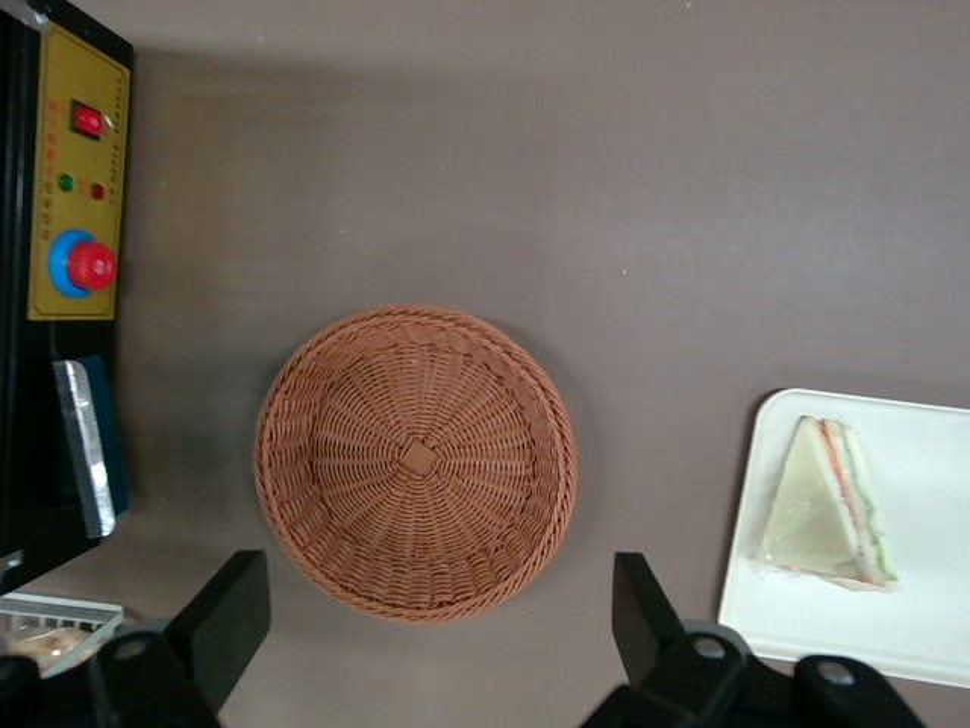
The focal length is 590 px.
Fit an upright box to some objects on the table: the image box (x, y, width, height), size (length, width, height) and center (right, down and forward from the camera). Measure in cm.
- round wicker basket: [255, 306, 322, 316]; [28.3, 28.1, 6.0]; [-6.2, 9.1, 54.8] cm

